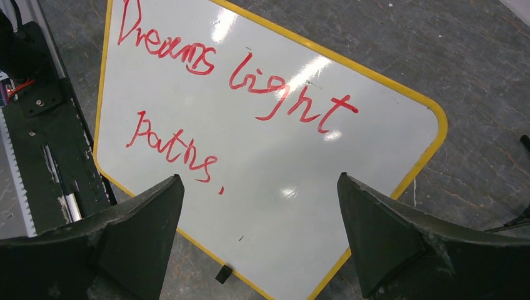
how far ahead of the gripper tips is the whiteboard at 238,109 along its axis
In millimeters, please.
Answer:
around 117 mm
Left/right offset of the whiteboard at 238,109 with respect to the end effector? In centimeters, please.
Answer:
left: 2.3 cm
